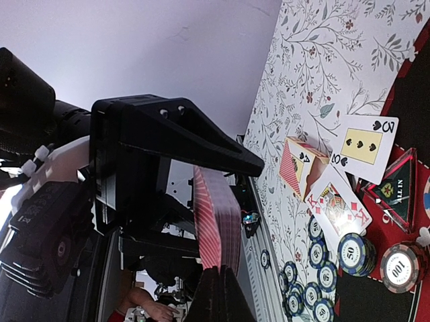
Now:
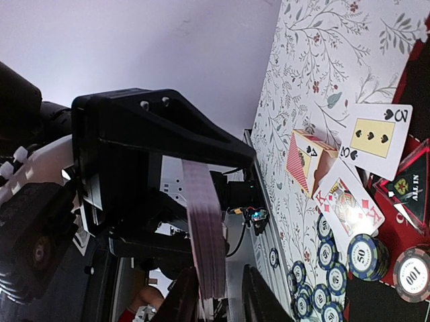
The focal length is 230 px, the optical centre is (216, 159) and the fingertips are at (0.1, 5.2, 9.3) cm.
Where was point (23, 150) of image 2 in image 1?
[45, 149]
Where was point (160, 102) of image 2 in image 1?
[177, 111]
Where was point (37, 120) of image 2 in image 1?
[50, 119]
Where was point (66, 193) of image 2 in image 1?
[87, 192]
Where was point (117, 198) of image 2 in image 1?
[130, 199]
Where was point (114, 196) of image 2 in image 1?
[127, 197]
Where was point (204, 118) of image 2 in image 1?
[216, 127]
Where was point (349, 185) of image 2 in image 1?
[339, 189]
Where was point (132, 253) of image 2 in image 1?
[138, 252]
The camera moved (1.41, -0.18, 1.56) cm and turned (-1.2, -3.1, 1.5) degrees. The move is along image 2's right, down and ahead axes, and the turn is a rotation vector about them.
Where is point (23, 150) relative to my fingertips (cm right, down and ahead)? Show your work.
Match in image 1: (45, 149)
Lens distortion: too large to triangulate
Estimated depth ≈ 8.5 cm
Right of the camera ≈ -9.5 cm
Down from the camera ≈ -0.5 cm
From the fingertips = (right, down, depth) − fingertips = (-9.5, -0.5, 8.5) − (0.1, 5.2, 9.3) = (-9.6, -5.7, -0.8) cm
Between the fingers? no
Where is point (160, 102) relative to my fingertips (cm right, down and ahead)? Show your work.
Match in image 1: (177, 111)
Lens distortion: small
Without the rotation = (177, 111) rotated by (1.2, 3.1, -1.5) degrees = (188, 107)
Disparity in x = 188 − 160 = 28 px
Pixels from centre = 188 − 216 = -28 px
Depth = (focal length × move right − pixels from centre × move ahead) / disparity = (230 × 1.41 − (-28) × 1.56) / 28 = (324.3 − (-43.68)) / 28 = 367.98 / 28 = 13.1 cm
Right of the camera ≈ -3.3 cm
Down from the camera ≈ -3.4 cm
From the fingertips = (right, down, depth) − fingertips = (-3.3, -3.4, 13.1) − (0.1, 5.2, 9.3) = (-3.4, -8.6, 3.8) cm
Between the fingers? no
